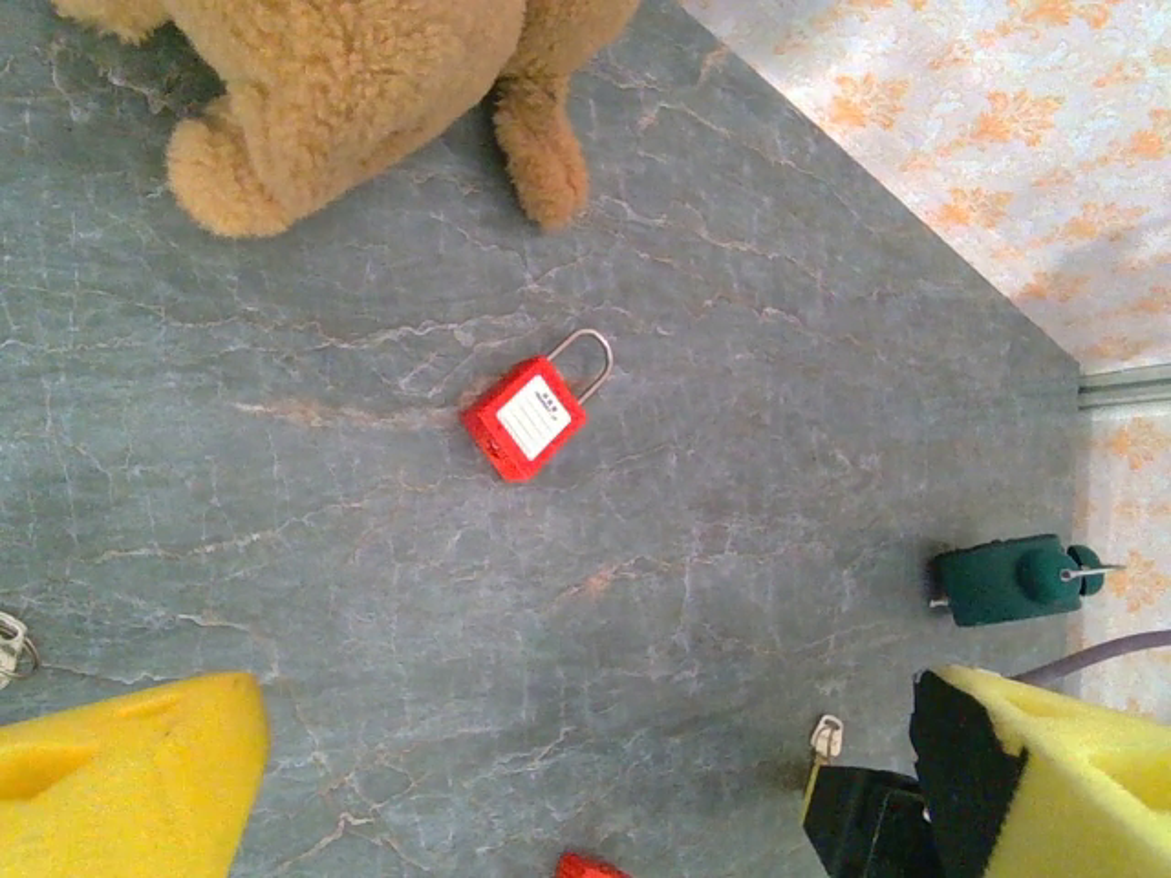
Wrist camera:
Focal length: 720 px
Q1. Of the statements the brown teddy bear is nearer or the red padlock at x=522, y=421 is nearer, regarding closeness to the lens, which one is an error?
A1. the red padlock is nearer

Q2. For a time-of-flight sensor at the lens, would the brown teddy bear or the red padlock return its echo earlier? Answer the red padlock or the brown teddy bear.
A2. the brown teddy bear

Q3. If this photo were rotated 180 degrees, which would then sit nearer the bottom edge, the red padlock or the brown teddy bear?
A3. the brown teddy bear

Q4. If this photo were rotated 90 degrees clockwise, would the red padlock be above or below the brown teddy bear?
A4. below

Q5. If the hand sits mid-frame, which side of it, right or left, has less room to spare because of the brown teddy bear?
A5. left

